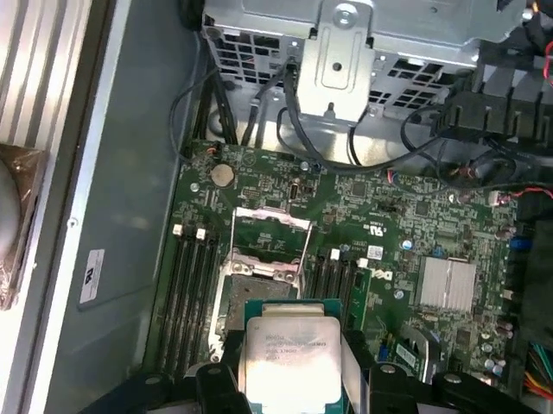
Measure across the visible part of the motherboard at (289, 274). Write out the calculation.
Actual size ≈ 30.2 cm
Edges: (162, 253), (500, 309)
Size in the image = √((500 - 162)² + (309 - 253)²) = 343 px
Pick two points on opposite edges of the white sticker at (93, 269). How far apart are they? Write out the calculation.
Actual size ≈ 3.0 cm
Edges: (87, 301), (97, 249)
Size in the image = √((97 - 87)² + (301 - 249)²) = 53 px
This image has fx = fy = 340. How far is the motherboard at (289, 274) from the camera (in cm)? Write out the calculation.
Depth = focal length × actual size / size in the image = 340 × 30.2 / 343 = 29.9 cm
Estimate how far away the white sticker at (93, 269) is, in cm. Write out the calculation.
Depth = focal length × actual size / size in the image = 340 × 3.0 / 53 = 19.2 cm
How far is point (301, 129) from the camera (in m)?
0.252
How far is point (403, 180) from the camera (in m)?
0.308
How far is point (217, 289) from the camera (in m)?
0.301
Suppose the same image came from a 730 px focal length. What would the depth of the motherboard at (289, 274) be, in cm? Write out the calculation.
Depth = focal length × actual size / size in the image = 730 × 30.2 / 343 = 64.3 cm
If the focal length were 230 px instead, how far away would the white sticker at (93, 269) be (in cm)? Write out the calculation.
Depth = focal length × actual size / size in the image = 230 × 3.0 / 53 = 13.0 cm
